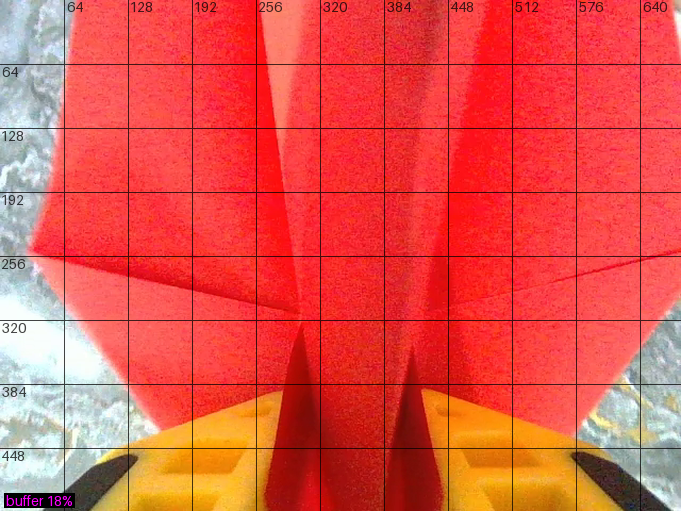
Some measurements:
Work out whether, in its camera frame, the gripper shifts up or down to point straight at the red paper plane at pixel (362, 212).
From the wrist cam's viewpoint, getting the tool on the red paper plane at pixel (362, 212) means going up.
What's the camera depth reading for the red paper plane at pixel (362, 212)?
The camera is separated from the red paper plane at pixel (362, 212) by 7.4 centimeters.
